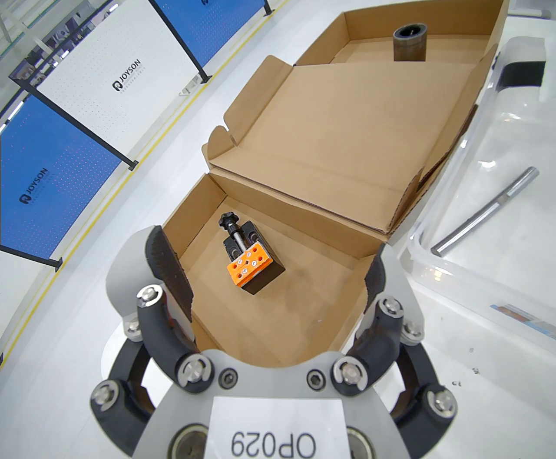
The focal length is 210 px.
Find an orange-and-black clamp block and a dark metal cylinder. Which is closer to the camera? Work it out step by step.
Orange-and-black clamp block: at (255, 265), depth ≈ 25.8 cm
Dark metal cylinder: at (410, 38), depth ≈ 29.6 cm
Depths: 25.8 < 29.6
Closer: orange-and-black clamp block
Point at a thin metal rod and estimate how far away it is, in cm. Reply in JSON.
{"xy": [479, 217], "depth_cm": 21.3}
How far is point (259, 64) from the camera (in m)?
2.14
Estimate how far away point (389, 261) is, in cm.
10.0
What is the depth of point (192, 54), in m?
2.28
